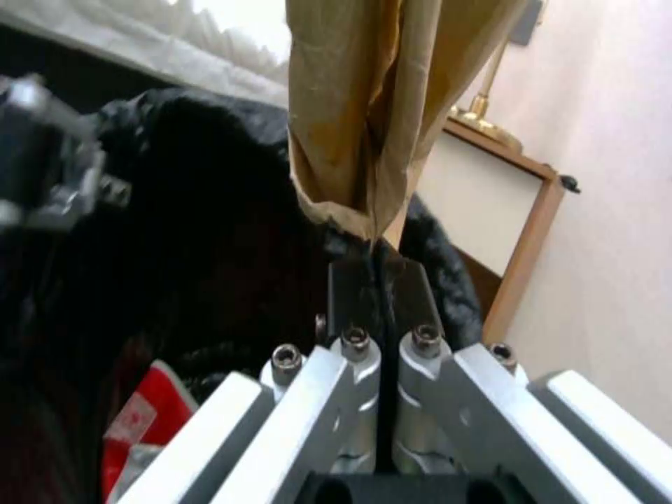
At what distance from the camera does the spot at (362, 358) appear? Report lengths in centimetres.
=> 9.3cm
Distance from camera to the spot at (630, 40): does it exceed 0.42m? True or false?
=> true
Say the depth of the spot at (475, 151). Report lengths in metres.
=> 0.646m
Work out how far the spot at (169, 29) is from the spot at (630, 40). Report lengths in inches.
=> 40.3in
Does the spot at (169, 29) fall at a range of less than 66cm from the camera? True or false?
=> true
